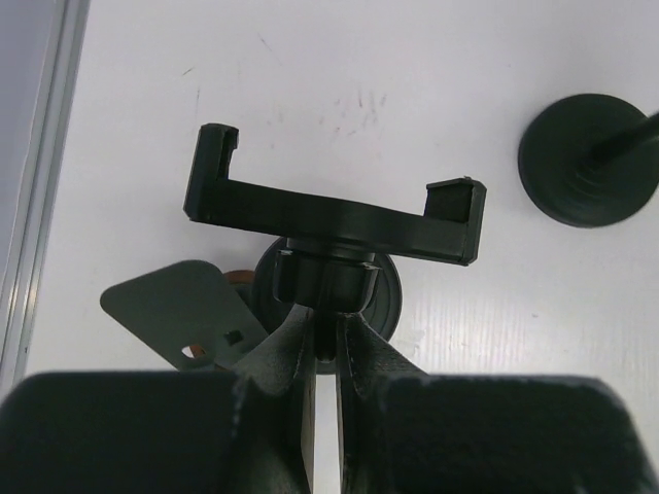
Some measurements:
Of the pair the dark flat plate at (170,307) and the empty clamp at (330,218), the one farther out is the dark flat plate.
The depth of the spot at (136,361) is 34.1 cm.
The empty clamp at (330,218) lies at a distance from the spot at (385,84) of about 29.8 cm.
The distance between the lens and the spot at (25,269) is 37.9 cm.
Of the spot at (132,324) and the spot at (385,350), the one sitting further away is the spot at (132,324).
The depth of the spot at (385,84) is 35.4 cm.
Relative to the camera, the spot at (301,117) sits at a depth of 35.4 cm.
